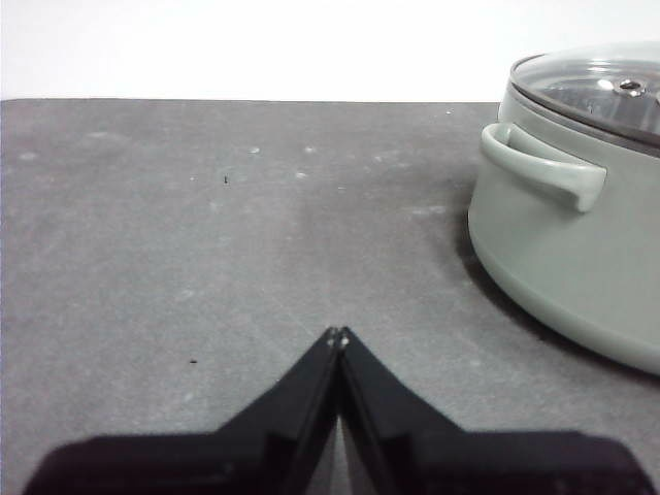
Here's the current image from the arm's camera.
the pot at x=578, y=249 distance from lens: 0.252 metres
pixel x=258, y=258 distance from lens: 0.361 metres
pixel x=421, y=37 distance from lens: 0.708 metres
